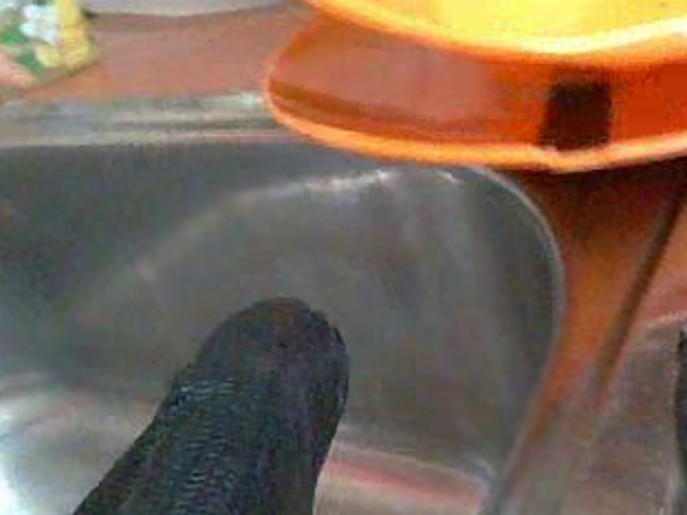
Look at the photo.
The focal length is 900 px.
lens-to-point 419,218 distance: 274 mm
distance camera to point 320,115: 236 mm
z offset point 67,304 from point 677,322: 259 mm
